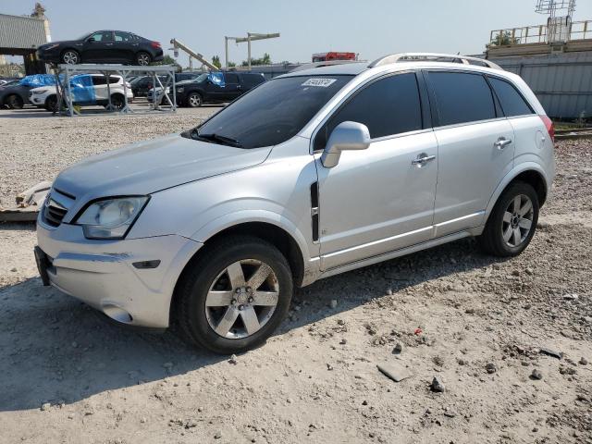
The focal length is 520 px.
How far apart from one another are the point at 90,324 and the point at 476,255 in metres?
3.45

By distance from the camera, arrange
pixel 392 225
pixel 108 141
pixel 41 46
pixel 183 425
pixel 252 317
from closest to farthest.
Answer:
pixel 183 425
pixel 252 317
pixel 392 225
pixel 108 141
pixel 41 46

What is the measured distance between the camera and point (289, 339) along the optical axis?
11.4ft

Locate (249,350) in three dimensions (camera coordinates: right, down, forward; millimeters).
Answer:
(-298, 817, 3289)

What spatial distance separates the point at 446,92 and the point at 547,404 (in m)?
2.51

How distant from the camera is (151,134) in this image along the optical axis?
1349cm

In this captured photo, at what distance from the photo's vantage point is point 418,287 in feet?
14.0

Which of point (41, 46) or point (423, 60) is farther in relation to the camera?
point (41, 46)

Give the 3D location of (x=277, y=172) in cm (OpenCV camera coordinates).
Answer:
(-12, -31, 321)

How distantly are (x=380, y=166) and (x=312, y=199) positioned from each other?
2.08 ft

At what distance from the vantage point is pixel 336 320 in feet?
12.2

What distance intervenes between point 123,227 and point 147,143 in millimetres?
1423

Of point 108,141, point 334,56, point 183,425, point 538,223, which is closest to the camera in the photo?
point 183,425

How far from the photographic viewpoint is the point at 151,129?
47.9ft

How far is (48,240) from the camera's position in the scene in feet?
10.1

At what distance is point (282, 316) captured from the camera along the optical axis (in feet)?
11.1

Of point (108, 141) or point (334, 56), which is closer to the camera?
point (108, 141)

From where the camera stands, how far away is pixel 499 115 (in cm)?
453

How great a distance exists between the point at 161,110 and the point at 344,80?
1972cm

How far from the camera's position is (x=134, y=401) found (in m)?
2.80

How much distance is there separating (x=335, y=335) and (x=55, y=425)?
1749mm

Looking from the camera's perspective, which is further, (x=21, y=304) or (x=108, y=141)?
(x=108, y=141)

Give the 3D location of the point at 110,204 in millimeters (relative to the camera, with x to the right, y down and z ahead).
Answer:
(-1042, -96, 2898)
